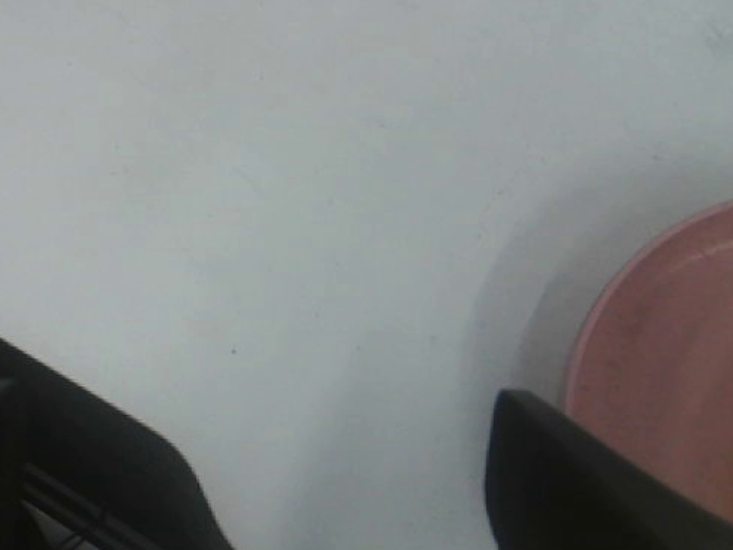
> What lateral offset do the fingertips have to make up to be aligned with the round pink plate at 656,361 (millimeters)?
Right: 157 mm.
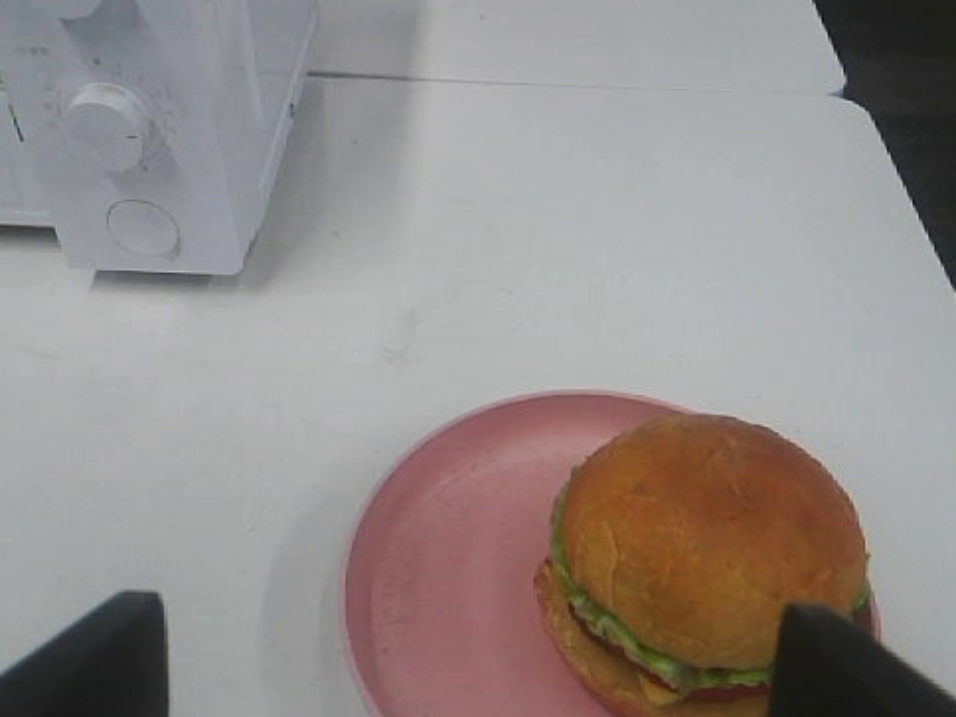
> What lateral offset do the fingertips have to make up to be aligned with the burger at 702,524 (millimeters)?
Right: 74 mm.
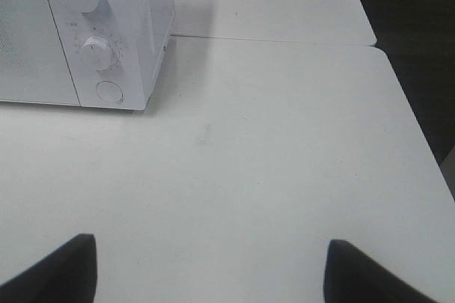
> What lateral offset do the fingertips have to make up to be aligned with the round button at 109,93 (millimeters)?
Left: 135 mm.
